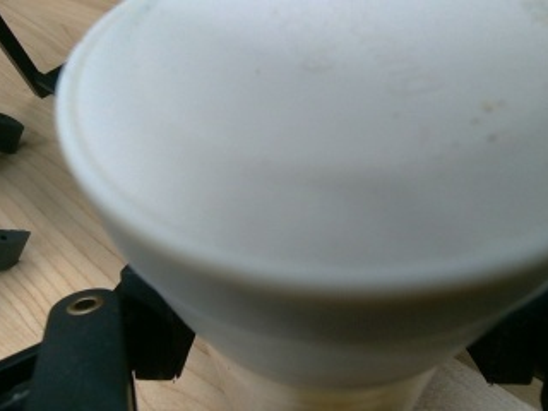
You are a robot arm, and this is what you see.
Prompt: From the camera's point of view, which is nearer: the point at (55, 187) or the point at (83, 286)?
Response: the point at (83, 286)

Prompt: Find the distance between the point at (101, 242) and the camera. In cm, please.
Response: 18.3 centimeters

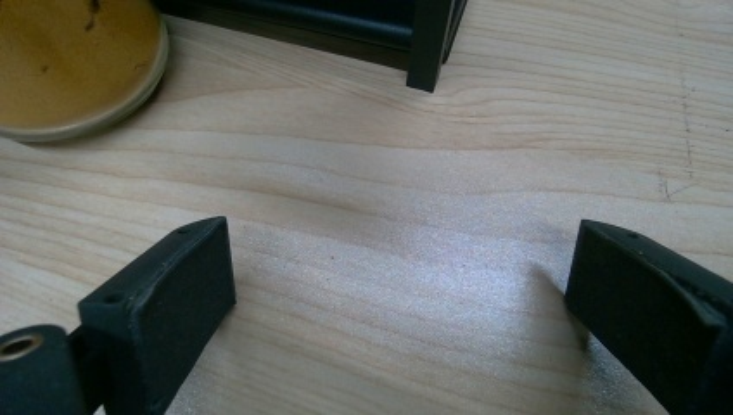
Prompt: Find the distance between the point at (83, 123) and the camera. In cm, please.
Response: 14.8 centimeters

